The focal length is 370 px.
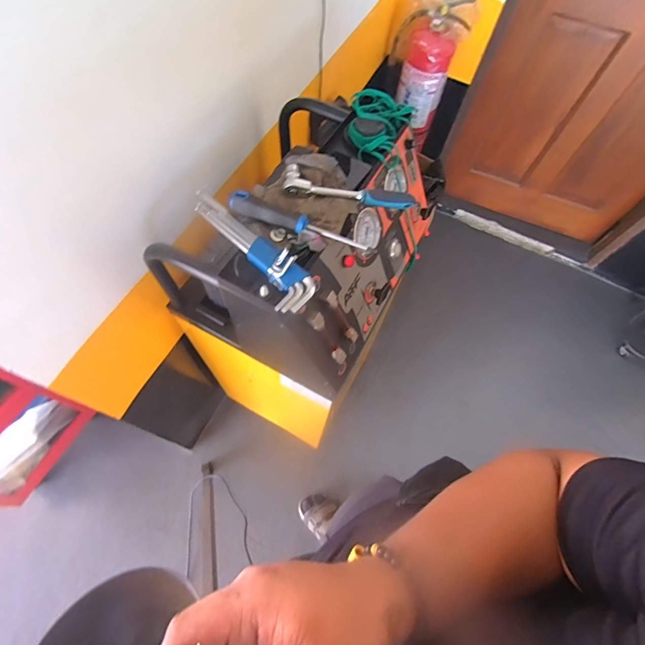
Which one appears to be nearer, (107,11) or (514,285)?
(107,11)

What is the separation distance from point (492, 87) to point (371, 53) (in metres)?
0.45

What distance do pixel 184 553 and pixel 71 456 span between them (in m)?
0.51

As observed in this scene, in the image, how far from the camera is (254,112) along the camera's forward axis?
2.453 ft

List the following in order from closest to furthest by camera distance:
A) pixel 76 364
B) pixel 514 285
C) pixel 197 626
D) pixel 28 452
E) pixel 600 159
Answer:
pixel 197 626 → pixel 76 364 → pixel 28 452 → pixel 600 159 → pixel 514 285

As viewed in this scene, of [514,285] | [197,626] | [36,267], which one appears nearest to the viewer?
[197,626]

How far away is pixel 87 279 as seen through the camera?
54.8 cm

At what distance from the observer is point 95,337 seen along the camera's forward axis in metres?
0.60

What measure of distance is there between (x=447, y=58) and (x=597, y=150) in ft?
2.24

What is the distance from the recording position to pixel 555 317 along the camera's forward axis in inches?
69.35

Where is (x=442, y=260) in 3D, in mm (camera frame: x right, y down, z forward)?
(599, -308, 1855)

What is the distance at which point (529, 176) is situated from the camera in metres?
1.55

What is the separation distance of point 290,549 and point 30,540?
2.666 feet

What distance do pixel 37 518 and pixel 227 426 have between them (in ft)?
2.10

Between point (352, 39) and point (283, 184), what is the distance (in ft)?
3.61

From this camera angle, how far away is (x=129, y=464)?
1.26 m

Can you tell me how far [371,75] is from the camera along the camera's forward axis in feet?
4.35

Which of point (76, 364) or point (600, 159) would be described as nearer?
point (76, 364)

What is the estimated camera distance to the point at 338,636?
18.1cm

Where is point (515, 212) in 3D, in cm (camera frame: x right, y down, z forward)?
(87.2, -49.7, 168.3)

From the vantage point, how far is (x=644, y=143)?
1.27 m

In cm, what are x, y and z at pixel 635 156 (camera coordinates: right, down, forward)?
(110.7, -58.6, 131.6)
